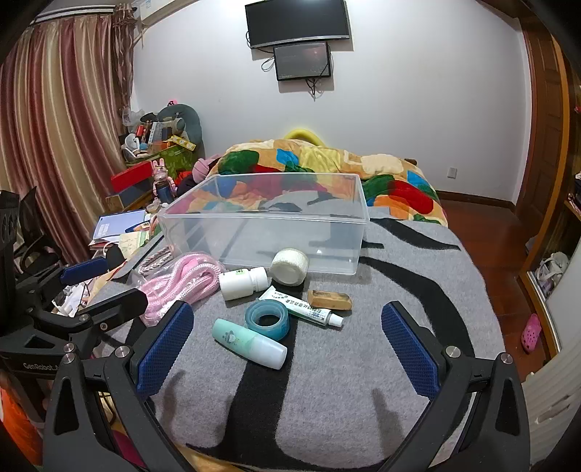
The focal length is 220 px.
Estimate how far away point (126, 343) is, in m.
0.18
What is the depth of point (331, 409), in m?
0.13
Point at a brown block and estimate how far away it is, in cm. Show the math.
Position in the image: (330, 299)
Opposite edges: (307, 298), (352, 303)
Span in pixels = √((352 - 307)² + (303 - 298)²) = 45 px
Actual span ≈ 4.2 cm
Depth = focal length × actual span / span in pixels = 220 × 4.2 / 45 = 20.5 cm
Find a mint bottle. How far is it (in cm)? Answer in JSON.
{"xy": [248, 343], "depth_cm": 16.7}
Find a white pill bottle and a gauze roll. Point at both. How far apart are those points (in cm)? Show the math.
White pill bottle: at (243, 281), depth ≈ 22.3 cm
Gauze roll: at (289, 266), depth ≈ 22.8 cm
Offset across the image ≈ 5.0 cm
Depth offset = 22.8 - 22.3 = 0.5 cm
Distance = √(offset across the image² + depth offset²) = √(5.0² + 0.5²) = 5.0 cm
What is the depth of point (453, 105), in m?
1.14
